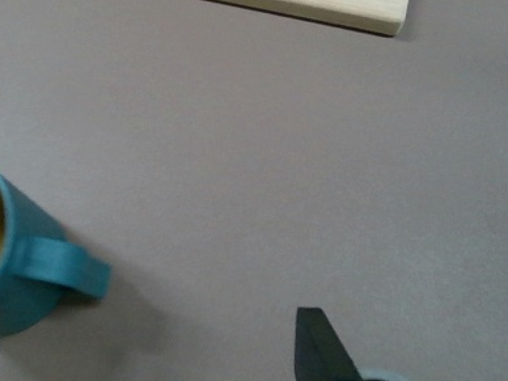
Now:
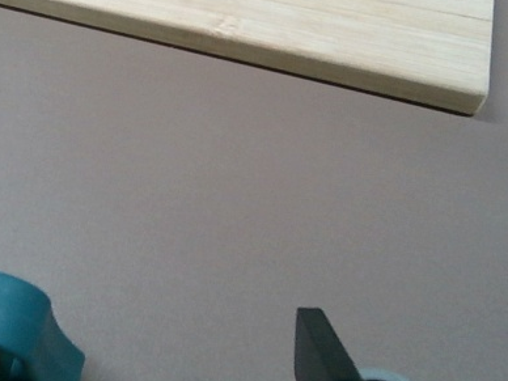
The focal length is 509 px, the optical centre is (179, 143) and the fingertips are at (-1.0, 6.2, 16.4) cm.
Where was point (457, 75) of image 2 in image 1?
[382, 5]
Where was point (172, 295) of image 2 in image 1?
[169, 205]
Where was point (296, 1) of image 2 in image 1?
out of view
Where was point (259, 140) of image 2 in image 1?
[223, 73]
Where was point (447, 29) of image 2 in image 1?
out of view
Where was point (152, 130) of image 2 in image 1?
[138, 70]
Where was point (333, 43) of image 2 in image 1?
out of view
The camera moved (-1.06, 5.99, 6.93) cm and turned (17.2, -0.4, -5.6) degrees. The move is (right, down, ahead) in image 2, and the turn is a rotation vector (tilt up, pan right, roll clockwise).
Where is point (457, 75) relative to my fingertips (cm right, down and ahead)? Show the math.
Same point in image 1: (382, 5)
Lens distortion: small
With the camera's turn undone = (382, 5) rotated by (-17.2, 0.4, 5.6) degrees = (385, 181)
Shift in y = 181 − 75 = 106 px
Pixels from centre = 181 − 143 = 38 px
Depth = (focal length × move down − pixels from centre × move ahead) ÷ shift = (509 × 5.99 − 38 × 6.93) ÷ 106 = (3048.91 − 263.34) ÷ 106 = 2785.57 ÷ 106 = 26.3 cm
Right of the camera = (x − centre x) × depth ÷ focal length = (457 − 179) × 26.3 ÷ 509 = 14.4 cm
Down from the camera = (y − centre y) × depth ÷ focal length = (75 − 143) × 26.3 ÷ 509 = -3.5 cm
Offset = (right, down, depth) − fingertips = (14.4, -3.5, 26.3) − (-1.0, 6.2, 16.4) = (15.4, -9.7, 9.9) cm
Between the fingers? no
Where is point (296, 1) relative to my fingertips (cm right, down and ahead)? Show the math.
Same point in image 1: out of view, so can't triangulate
Depth by eye ≈ 31.3 cm
Right of the camera = (x − centre x) × depth ÷ focal length = (296 − 179) × 31.3 ÷ 509 = 7.2 cm
Down from the camera = (y − centre y) × depth ÷ focal length = (1 − 143) × 31.3 ÷ 509 = -8.7 cm
Offset = (right, down, depth) − fingertips = (7.2, -8.7, 31.3) − (-1.0, 6.2, 16.4) = (8.2, -14.9, 14.9) cm
Between the fingers? no
